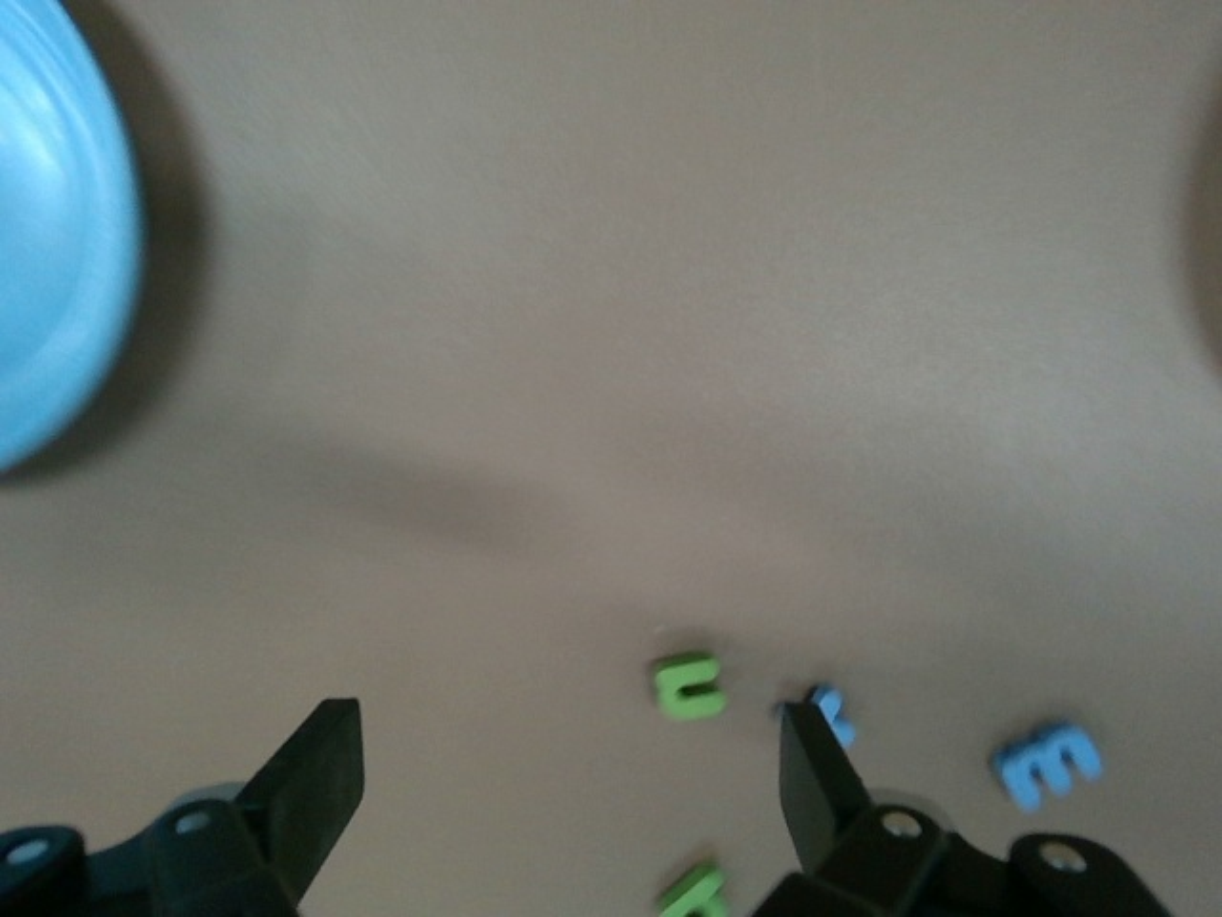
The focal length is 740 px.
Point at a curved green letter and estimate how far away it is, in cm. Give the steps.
Pixel: (688, 681)
Opposite edges: (682, 654), (695, 718)
Span in pixels = sqrt((695 - 682)^2 + (718 - 654)^2) = 65 px
Actual span: about 2.7 cm
Depth = focal length * actual span / span in pixels = 740 * 2.7 / 65 = 30.7 cm
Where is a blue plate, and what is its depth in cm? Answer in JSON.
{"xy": [48, 251], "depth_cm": 25.1}
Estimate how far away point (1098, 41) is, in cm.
25.1
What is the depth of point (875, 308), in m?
0.268
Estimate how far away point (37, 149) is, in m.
0.245
